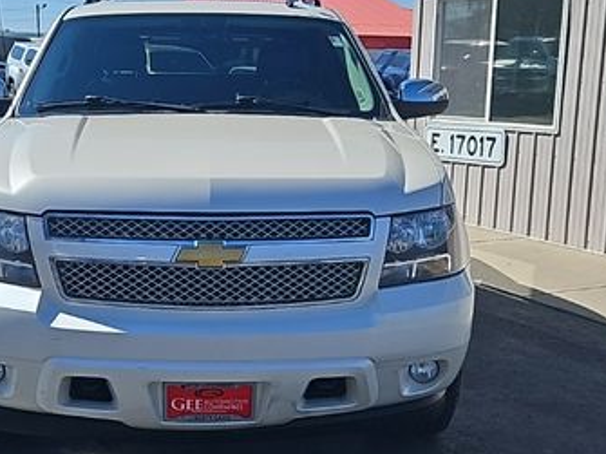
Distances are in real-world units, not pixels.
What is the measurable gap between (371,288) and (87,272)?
99 cm

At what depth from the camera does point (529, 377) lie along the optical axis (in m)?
5.48

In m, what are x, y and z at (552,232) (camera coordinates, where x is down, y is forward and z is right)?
(0.06, 9.52, 2.33)

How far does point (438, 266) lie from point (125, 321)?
1.17 metres

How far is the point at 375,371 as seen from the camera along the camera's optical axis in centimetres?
346

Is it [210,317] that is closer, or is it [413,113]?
[210,317]

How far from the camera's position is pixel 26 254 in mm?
3385

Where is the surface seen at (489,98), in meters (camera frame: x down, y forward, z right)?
(-1.29, 10.27, 1.87)

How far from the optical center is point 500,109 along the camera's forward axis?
1016cm

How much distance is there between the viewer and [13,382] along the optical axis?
338 cm

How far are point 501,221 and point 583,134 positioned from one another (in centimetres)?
134

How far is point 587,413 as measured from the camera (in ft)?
16.3

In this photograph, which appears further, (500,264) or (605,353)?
(500,264)

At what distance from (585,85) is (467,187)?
189cm

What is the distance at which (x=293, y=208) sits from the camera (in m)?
3.45

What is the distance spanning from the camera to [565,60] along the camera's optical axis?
931 cm

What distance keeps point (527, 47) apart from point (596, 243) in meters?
2.06

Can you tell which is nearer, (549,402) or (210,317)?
(210,317)

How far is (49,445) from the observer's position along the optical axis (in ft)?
13.5

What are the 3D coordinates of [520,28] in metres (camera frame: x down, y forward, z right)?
(-1.92, 9.90, 2.09)

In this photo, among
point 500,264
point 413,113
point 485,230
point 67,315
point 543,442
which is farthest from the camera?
point 485,230

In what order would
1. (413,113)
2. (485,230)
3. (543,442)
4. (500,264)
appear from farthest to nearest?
(485,230)
(500,264)
(413,113)
(543,442)

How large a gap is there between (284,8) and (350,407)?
2.81 m
